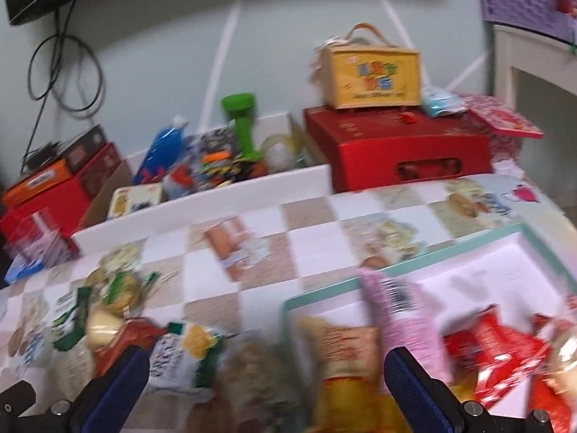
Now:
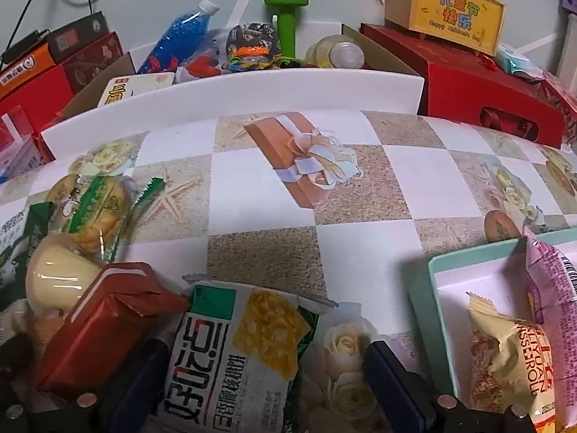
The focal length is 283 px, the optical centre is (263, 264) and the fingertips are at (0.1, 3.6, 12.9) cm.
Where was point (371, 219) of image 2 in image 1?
[271, 282]
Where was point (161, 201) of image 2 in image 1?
[158, 285]
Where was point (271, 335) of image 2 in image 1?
[196, 342]
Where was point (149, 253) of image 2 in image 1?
[153, 314]
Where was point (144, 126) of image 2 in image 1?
[143, 233]
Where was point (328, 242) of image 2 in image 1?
[244, 299]
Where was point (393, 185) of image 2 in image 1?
[289, 258]
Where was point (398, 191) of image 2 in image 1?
[292, 262]
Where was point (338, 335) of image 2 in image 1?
[247, 346]
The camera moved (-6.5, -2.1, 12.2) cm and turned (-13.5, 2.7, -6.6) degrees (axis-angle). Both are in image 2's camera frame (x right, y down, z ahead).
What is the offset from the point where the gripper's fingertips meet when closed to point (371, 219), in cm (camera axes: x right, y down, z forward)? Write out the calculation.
Match in image 1: (271, 282)
Lens distortion: small
With the camera's turn undone = (271, 282) rotated by (13.5, -2.7, 6.6) degrees = (259, 215)
Disparity in x = 259 - 371 = -112 px
Pixels from centre = 259 - 263 = -4 px
Depth = (focal length × move right - pixels from centre × move ahead) / disparity = (283 × (-6.5) - (-4) × 12.2) / (-112) = (-1839.5 - (-48.8)) / (-112) = -1790.7 / (-112) = 16.0 cm
Right of the camera ≈ 6.5 cm
Down from the camera ≈ -2.7 cm
From the fingertips = (right, down, depth) - fingertips = (6.5, -2.7, 16.0) - (0.1, 3.6, 12.9) = (6.4, -6.3, 3.1) cm
Between the fingers? no
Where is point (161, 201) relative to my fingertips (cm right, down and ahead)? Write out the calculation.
Match in image 1: (158, 285)
Lens distortion: too large to triangulate
Estimated depth ≈ 16.9 cm
Right of the camera ≈ -6.5 cm
Down from the camera ≈ -4.0 cm
From the fingertips = (right, down, depth) - fingertips = (-6.5, -4.0, 16.9) - (0.1, 3.6, 12.9) = (-6.6, -7.6, 4.0) cm
Between the fingers? no
